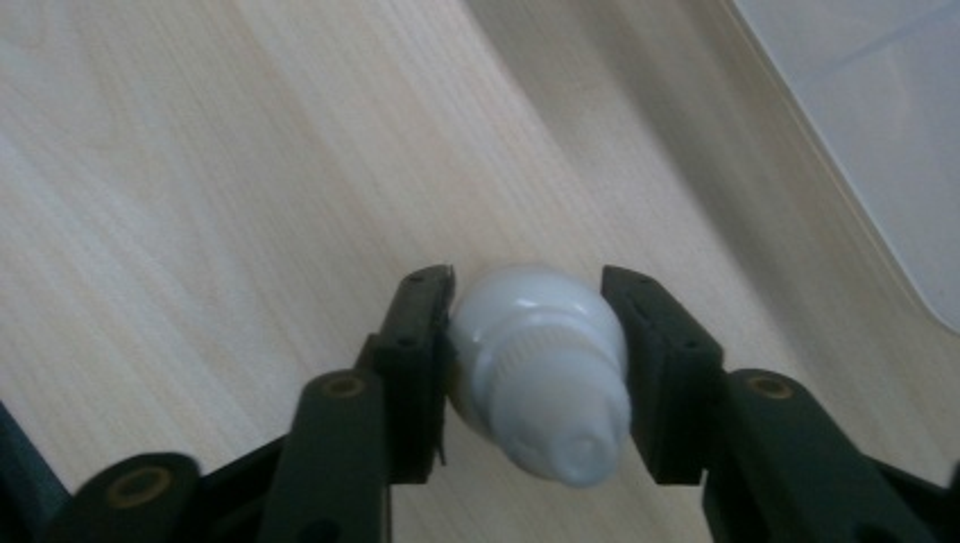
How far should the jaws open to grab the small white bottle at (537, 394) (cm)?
approx. 2.6 centimeters

